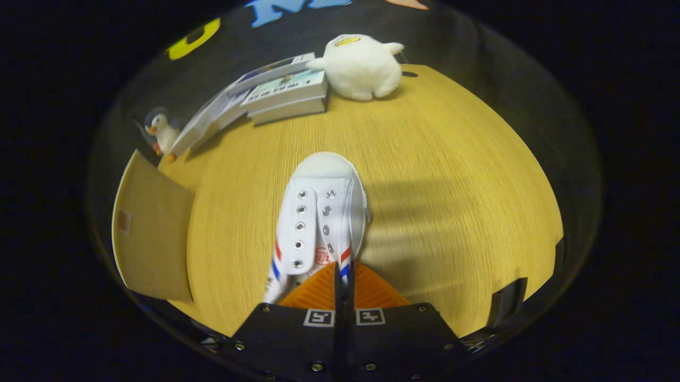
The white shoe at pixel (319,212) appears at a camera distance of 15 cm.
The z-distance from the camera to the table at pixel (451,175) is 19 cm.
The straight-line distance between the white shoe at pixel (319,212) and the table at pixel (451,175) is 17 cm.
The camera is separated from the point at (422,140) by 22 cm.
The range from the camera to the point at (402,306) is 7 cm.
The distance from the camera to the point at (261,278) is 18 cm.
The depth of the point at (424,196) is 19 cm.
